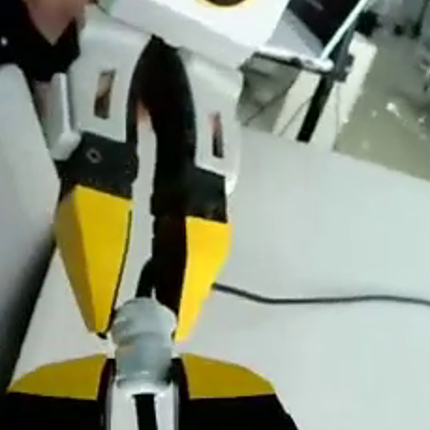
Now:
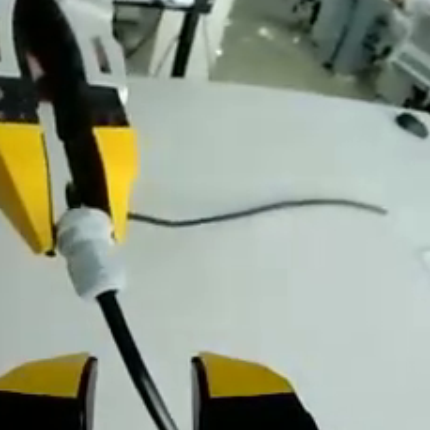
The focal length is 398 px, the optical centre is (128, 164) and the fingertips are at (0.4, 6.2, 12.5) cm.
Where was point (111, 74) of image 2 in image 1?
[223, 158]
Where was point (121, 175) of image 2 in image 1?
[204, 268]
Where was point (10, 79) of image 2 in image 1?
[112, 142]
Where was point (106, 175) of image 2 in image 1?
[186, 269]
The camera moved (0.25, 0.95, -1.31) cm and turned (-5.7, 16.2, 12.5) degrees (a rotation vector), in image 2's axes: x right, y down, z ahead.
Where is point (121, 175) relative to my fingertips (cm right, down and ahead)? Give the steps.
Match in image 1: (204, 268)
Lens distortion: too large to triangulate
Depth by eye ≈ 16.0 cm
Right of the camera = (x - centre x) × depth / focal length = (121 - 128) × 16.0 / 398 = -0.3 cm
Down from the camera = (y - centre y) × depth / focal length = (175 - 164) × 16.0 / 398 = 0.4 cm
Offset = (right, down, depth) - fingertips = (-0.3, 0.4, 16.0) - (0.4, 6.2, 12.5) = (-0.7, -5.8, 3.5) cm
Would the fingertips close on that exact spot? no
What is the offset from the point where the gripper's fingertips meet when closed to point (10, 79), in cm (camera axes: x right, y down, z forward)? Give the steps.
Match in image 1: (112, 142)
Lens distortion: too large to triangulate
Depth by eye ≈ 15.4 cm
Right of the camera ≈ -4.8 cm
Down from the camera ≈ -3.5 cm
Offset = (right, down, depth) - fingertips = (-4.8, -3.5, 15.4) - (0.4, 6.2, 12.5) = (-5.2, -9.7, 2.9) cm
Would the fingertips close on that exact spot? no
